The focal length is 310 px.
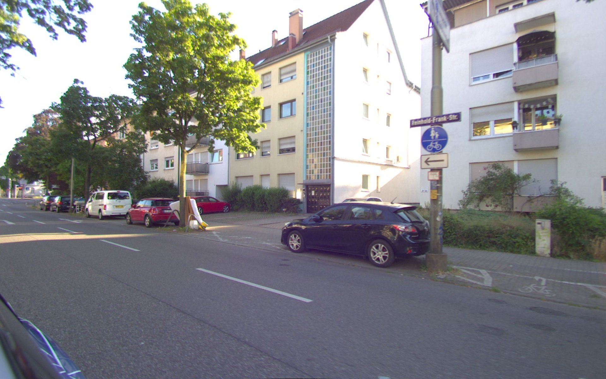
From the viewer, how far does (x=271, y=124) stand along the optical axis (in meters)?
25.5

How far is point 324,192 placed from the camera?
21834 mm

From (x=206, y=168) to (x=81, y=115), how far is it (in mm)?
11346

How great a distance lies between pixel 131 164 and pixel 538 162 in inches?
951

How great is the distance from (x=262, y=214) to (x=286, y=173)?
3.54 m

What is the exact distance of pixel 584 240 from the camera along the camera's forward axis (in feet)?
26.6

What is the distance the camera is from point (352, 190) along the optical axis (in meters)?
22.9

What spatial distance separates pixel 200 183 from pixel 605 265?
3078 centimetres

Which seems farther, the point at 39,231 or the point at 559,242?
the point at 39,231

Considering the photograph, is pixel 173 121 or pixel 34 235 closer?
pixel 34 235

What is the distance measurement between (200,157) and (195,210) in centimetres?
1983

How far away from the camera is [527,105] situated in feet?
49.8

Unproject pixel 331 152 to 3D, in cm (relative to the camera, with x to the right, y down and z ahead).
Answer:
(227, -234, 2126)

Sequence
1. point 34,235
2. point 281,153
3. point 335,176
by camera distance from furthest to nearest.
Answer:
point 281,153, point 335,176, point 34,235

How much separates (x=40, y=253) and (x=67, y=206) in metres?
24.1

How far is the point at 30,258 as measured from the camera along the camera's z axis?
7104 millimetres

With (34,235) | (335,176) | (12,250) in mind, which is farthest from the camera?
(335,176)

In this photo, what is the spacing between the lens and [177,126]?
14.4m

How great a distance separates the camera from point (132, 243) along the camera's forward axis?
996 cm

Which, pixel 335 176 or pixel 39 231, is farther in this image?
pixel 335 176

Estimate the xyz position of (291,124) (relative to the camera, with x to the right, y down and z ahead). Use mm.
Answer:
(-529, -4748, 23940)

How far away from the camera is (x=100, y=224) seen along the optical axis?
1743 centimetres

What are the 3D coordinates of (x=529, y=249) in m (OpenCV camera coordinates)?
(6.36, 1.62, 8.68)
